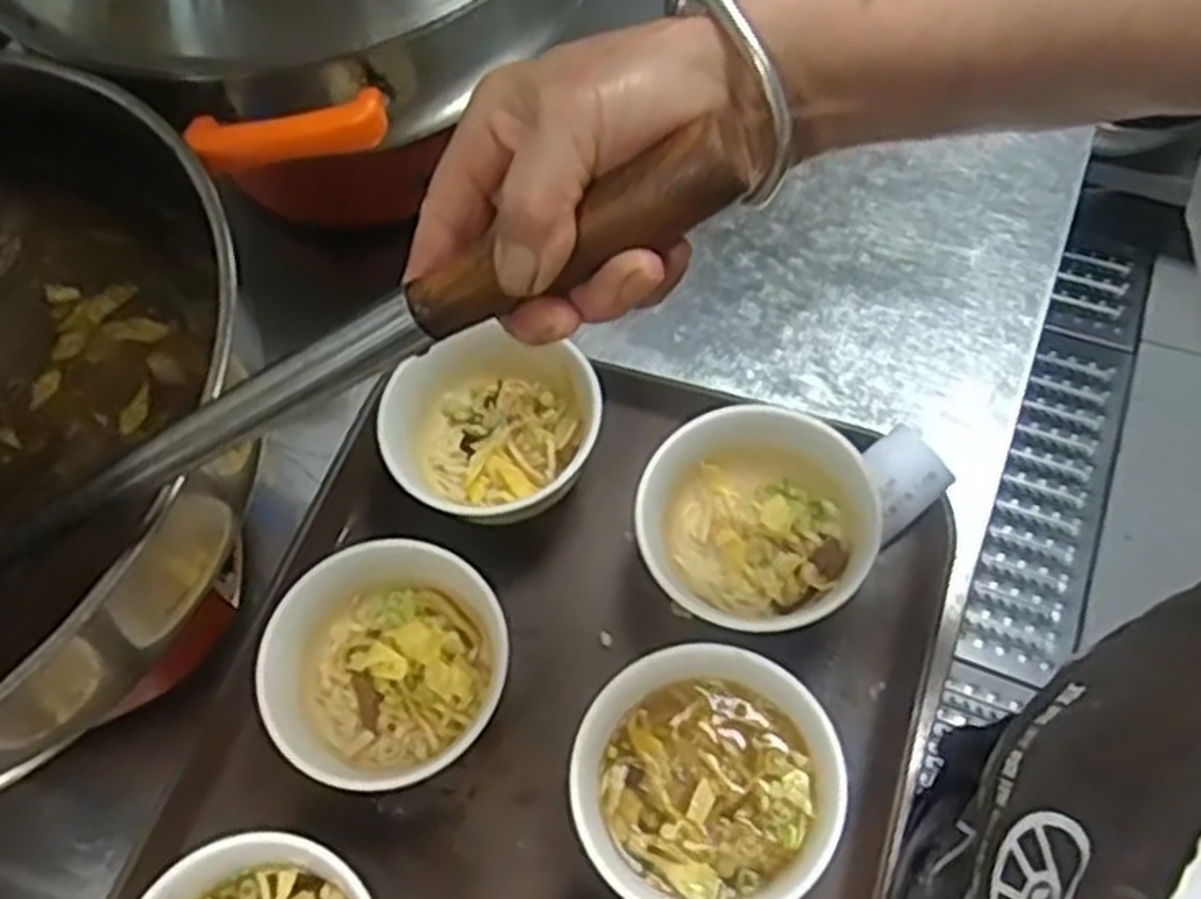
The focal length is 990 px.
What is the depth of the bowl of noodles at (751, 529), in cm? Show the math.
Endpoints: (633, 518), (883, 518)
Physical size ≈ 14.1 cm
Size in pixels = 883 - 633 = 250 px
Depth = focal length · physical size / size in pixels = 990 · 14.1 / 250 = 55.8 cm
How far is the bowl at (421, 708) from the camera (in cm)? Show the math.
Endpoints: (254, 666), (509, 665)
Physical size ≈ 13.9 cm
Size in pixels = √((509 - 254)² + (666 - 665)²) = 255 px
Depth = focal length · physical size / size in pixels = 990 · 13.9 / 255 = 54.0 cm
